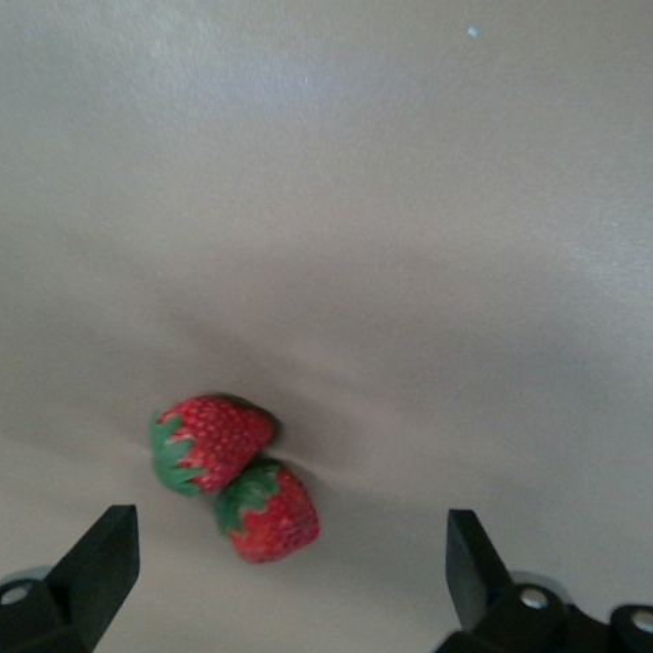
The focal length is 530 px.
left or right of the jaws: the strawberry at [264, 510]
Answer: left
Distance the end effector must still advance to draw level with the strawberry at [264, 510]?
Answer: approximately 0.7 cm
